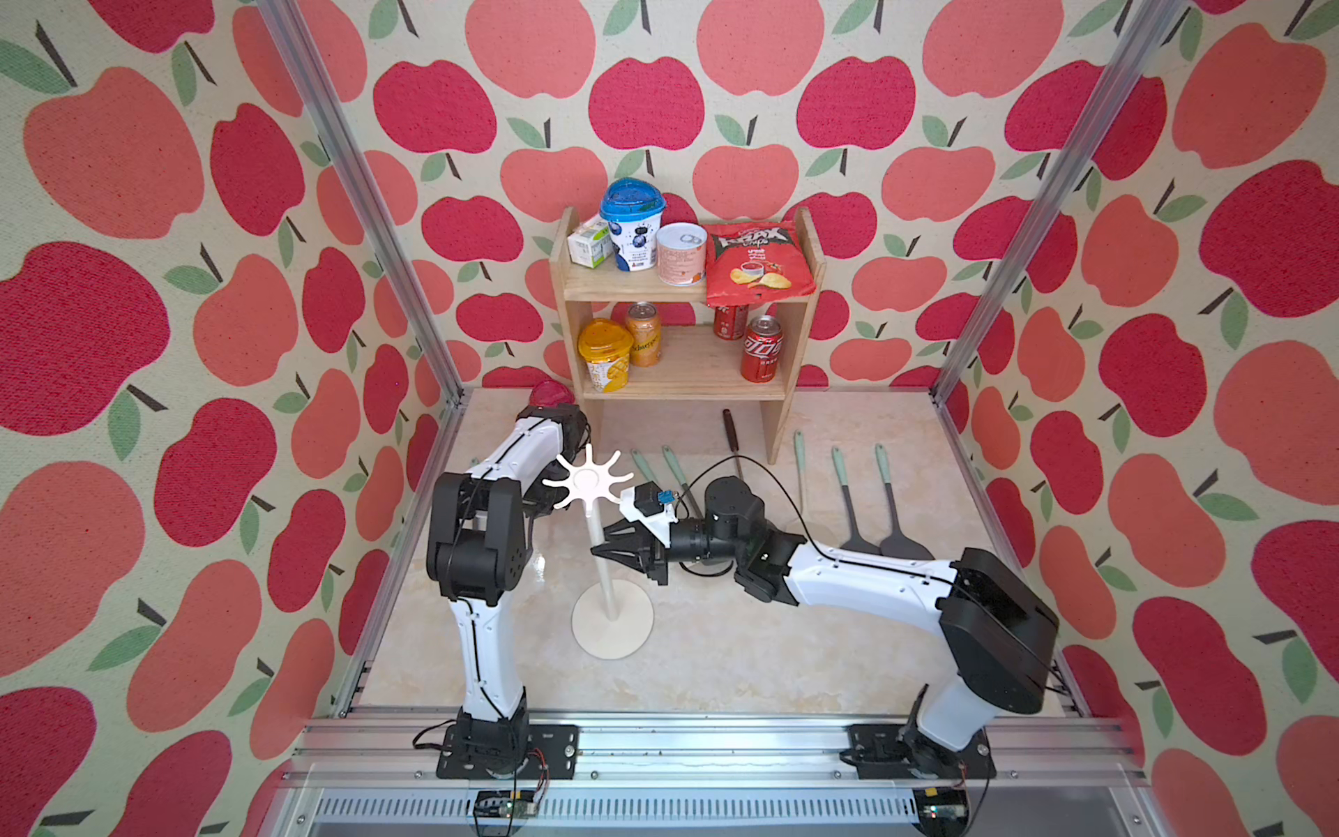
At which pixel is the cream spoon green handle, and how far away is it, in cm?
(799, 448), 111.3 cm
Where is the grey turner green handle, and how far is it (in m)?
(856, 543), 0.972 m
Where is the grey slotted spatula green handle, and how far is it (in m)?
(898, 545), 0.968 m
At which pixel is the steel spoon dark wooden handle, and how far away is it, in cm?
(728, 418), 116.7 cm
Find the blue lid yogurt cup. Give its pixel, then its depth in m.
(633, 208), 0.750 m
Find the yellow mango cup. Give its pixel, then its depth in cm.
(605, 344), 86.6 cm
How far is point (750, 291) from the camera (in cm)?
74.1
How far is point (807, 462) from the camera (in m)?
1.107
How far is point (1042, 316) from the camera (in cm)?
93.2
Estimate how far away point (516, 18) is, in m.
0.733
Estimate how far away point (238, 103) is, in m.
0.640
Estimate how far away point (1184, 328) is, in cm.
67.6
